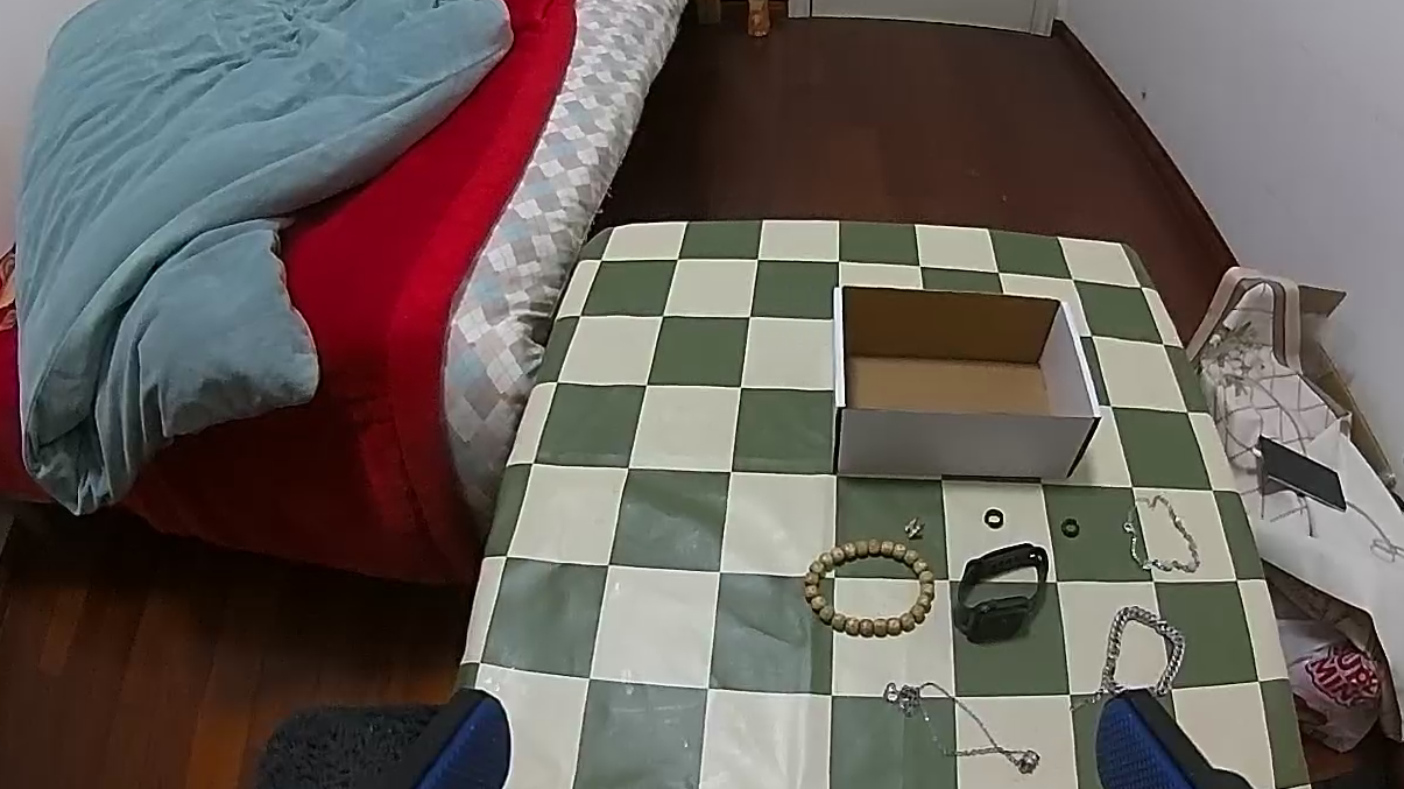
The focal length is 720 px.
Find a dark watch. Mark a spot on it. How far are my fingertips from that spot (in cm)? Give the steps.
Where the fingertips would meet: at (797, 671), depth ≈ 13.1 cm
Dark watch: at (1003, 617), depth ≈ 44.1 cm
Ahead = object depth − fingertip depth = 44.1 − 13.1 = 31.0 cm
Right of the fingertips ≈ 13.2 cm
Down from the fingertips ≈ 5.0 cm
Total distance = √(ahead² + right² + down²) = √(31.0² + 13.2² + 5.0²) = 34.1 cm
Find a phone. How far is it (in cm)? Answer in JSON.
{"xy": [1282, 464], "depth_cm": 80.3}
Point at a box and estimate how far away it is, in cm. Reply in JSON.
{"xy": [945, 385], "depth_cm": 55.4}
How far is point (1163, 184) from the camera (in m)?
1.526
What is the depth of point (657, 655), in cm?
43.1
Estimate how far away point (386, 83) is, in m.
0.670
